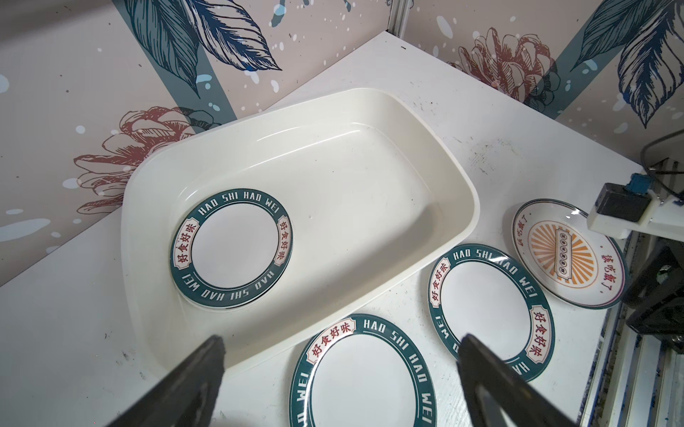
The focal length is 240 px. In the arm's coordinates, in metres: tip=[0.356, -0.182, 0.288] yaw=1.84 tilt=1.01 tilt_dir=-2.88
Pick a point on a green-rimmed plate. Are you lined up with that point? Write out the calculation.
Green-rimmed plate: pixel (485, 295)
Where the gripper would land if it went straight down: (334, 360)
Offset right in the picture ≈ 0.233 m
Offset up in the picture ≈ 0.078 m
Picture right, in the arm's axes = (cos(yaw), sin(yaw)) = (cos(1.84), sin(1.84)) = (-0.266, 0.964)
Picture up, in the arm's axes = (-sin(yaw), cos(yaw)) = (-0.964, -0.266)
Move = offset right * picture right + offset up * picture up = 0.233 * (-0.266, 0.964) + 0.078 * (-0.964, -0.266) = (-0.137, 0.204) m
Goal = tip + move = (0.356, -0.182) + (-0.137, 0.204) = (0.219, 0.022) m
Distance to move = sqrt((-0.137)^2 + 0.204^2) = 0.246 m
Lined up (within 0.02 m)? 0.246 >= 0.02, so no
